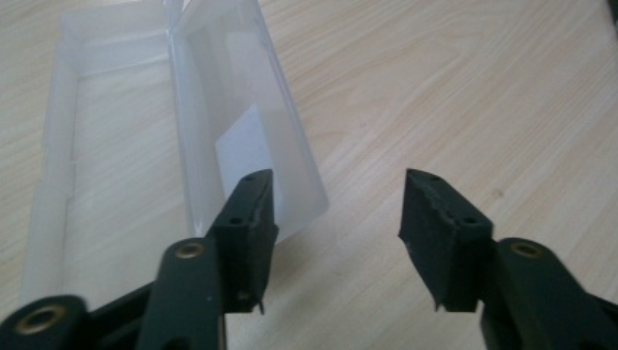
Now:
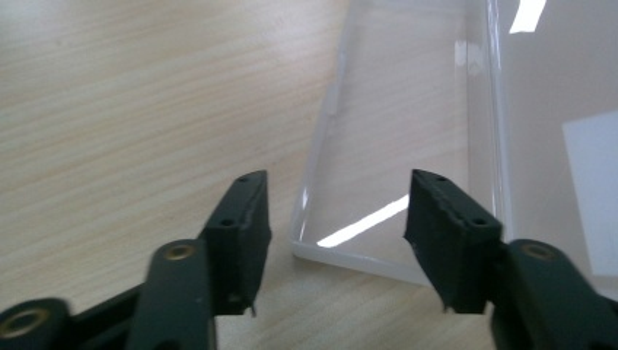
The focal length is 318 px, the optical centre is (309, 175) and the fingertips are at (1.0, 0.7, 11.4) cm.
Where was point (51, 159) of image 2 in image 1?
out of view
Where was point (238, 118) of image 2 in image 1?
out of view
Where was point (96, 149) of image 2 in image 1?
out of view
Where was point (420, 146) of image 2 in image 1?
[153, 206]
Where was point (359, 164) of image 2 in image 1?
[100, 234]
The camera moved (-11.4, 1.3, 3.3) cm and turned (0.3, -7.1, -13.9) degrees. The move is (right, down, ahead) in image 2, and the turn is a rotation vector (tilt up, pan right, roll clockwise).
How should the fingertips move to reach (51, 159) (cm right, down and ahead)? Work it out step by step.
In image 1: out of view, so can't triangulate
Depth by eye ≈ 14.3 cm
Right of the camera = (x − centre x) × depth / focal length = (51 − 309) × 14.3 / 318 = -11.6 cm
Down from the camera = (y − centre y) × depth / focal length = (159 − 175) × 14.3 / 318 = -0.7 cm
Offset = (right, down, depth) − fingertips = (-11.6, -0.7, 14.3) − (1.0, 0.7, 11.4) = (-12.6, -1.4, 2.9) cm
Is that point where the fingertips would close? no
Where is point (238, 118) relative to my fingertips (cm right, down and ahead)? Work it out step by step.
In image 1: out of view, so can't triangulate
Depth by eye ≈ 15.4 cm
Right of the camera = (x − centre x) × depth / focal length = (238 − 309) × 15.4 / 318 = -3.4 cm
Down from the camera = (y − centre y) × depth / focal length = (118 − 175) × 15.4 / 318 = -2.8 cm
Offset = (right, down, depth) − fingertips = (-3.4, -2.8, 15.4) − (1.0, 0.7, 11.4) = (-4.4, -3.5, 4.0) cm
Is that point where the fingertips would close? no
